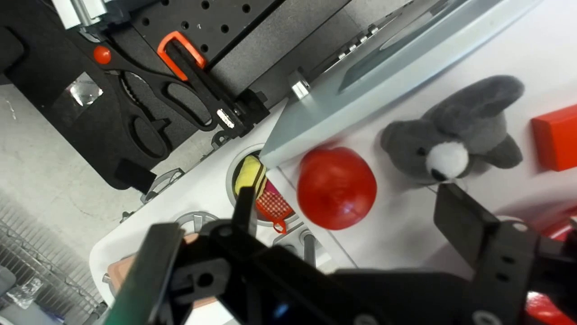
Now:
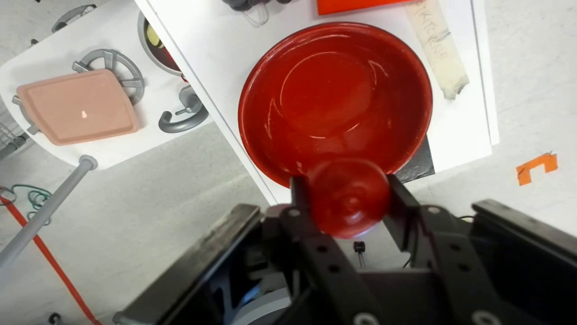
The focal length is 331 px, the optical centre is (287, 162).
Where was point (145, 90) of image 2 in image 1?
hidden
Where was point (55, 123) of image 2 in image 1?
hidden
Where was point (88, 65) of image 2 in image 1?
[179, 230]
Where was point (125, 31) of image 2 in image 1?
[214, 191]
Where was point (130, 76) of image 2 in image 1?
hidden
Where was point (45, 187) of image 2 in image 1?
out of view
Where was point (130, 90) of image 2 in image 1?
hidden
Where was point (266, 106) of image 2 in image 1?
hidden
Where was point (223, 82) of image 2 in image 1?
hidden
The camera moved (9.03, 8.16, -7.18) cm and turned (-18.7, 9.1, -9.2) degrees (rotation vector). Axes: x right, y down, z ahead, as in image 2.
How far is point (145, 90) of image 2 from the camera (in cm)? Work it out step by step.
Same point in image 1: hidden, so can't triangulate
Depth by eye ≈ 71.4 cm
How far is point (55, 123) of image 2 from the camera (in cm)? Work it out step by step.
Same point in image 1: hidden, so can't triangulate
Depth by eye ≈ 73.9 cm
